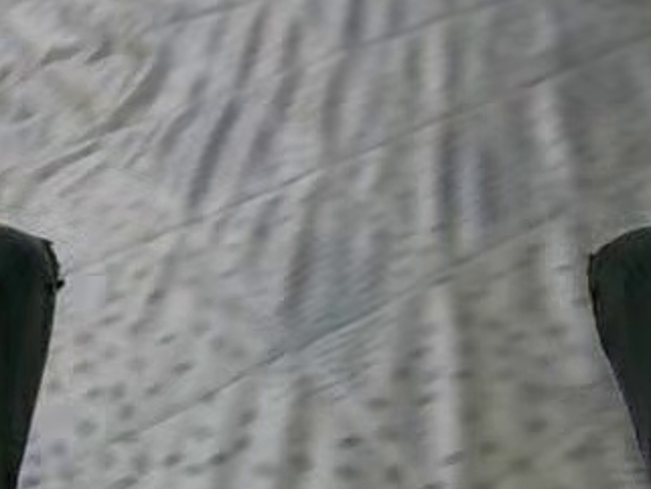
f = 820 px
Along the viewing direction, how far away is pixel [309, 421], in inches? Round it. 14
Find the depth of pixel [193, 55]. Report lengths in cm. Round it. 56
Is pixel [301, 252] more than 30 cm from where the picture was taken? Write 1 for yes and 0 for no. 1
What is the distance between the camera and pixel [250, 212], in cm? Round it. 44
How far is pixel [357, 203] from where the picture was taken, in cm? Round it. 46
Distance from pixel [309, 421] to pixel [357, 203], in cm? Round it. 14
